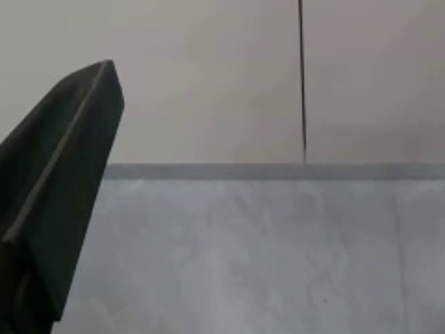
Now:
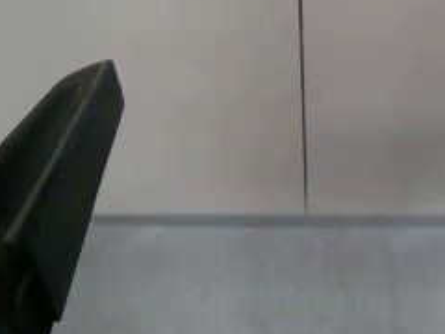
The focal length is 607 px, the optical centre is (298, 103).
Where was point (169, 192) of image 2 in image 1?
[151, 136]
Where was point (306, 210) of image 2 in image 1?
[305, 160]
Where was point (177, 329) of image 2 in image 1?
[162, 290]
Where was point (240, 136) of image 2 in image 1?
[228, 68]
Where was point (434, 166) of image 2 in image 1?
out of view
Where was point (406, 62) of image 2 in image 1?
out of view
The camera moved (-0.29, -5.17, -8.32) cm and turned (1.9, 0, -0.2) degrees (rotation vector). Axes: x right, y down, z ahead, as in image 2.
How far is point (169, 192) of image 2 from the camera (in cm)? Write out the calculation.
Same point in image 1: (151, 136)
Lens distortion: small
Corrected for the turn = (151, 136) rotated by (-1.9, 0, 0.2) degrees = (151, 156)
Shift in y = 156 - 192 = -36 px
Pixels from centre = 156 - 103 = 53 px
Depth = (focal length * move down - pixels from centre * move ahead) / shift = (607 * (-5.17) - 53 * (-8.32)) / (-36) = (-3138.19 - (-440.96)) / (-36) = -2697.23 / (-36) = 74.9 cm
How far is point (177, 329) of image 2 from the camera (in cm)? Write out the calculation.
Same point in image 1: (162, 290)
Lens distortion: small
Corrected for the turn = (162, 290) rotated by (-1.9, 0, 0.2) degrees = (160, 312)
Shift in x = 160 - 177 = -17 px
Pixels from centre = 160 - 298 = -138 px
Depth = (focal length * move right - pixels from centre * move ahead) / shift = (607 * (-0.29) - (-138) * (-8.32)) / (-17) = (-176.03 - 1148.16) / (-17) = -1324.19 / (-17) = 77.9 cm
